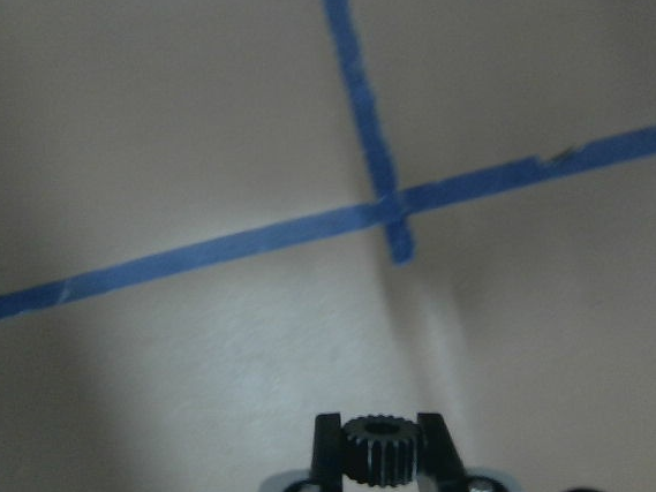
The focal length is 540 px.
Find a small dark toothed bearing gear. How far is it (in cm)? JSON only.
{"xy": [381, 444], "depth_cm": 13.4}
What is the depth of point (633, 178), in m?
0.190
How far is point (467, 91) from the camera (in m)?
0.191
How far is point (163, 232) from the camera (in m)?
0.213
